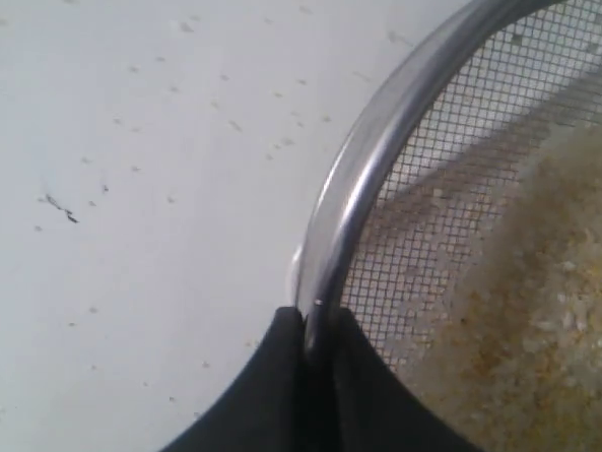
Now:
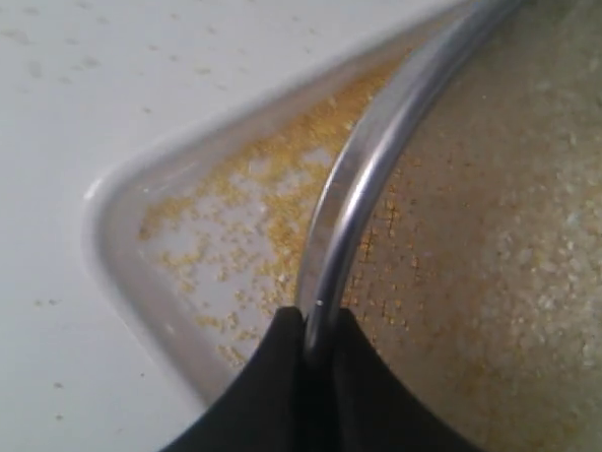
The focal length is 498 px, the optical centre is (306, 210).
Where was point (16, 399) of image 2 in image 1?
hidden
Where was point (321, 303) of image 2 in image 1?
moved
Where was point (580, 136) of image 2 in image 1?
out of view
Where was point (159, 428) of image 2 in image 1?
out of view
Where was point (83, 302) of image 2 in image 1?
hidden
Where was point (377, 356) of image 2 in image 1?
on the gripper
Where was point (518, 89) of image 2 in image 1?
out of view
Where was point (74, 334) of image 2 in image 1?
hidden
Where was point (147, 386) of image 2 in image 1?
hidden
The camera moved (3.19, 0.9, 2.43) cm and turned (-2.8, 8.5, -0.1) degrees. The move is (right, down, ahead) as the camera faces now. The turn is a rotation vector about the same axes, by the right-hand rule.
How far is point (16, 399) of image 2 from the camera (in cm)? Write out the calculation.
Match in image 1: hidden, so can't triangulate
Estimated depth ≈ 17.1 cm
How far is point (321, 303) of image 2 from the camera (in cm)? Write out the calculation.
Match in image 1: it moved, so can't triangulate
Estimated depth ≈ 9.7 cm
